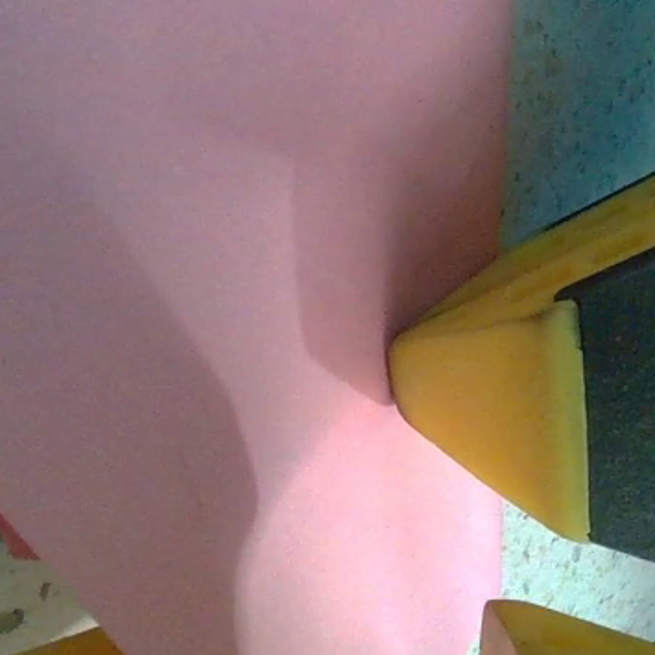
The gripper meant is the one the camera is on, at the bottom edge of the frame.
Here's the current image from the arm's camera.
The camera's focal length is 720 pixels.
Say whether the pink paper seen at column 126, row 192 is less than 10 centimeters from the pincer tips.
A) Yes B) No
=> A) Yes
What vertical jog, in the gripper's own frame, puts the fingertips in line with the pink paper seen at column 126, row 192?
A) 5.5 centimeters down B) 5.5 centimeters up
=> B) 5.5 centimeters up
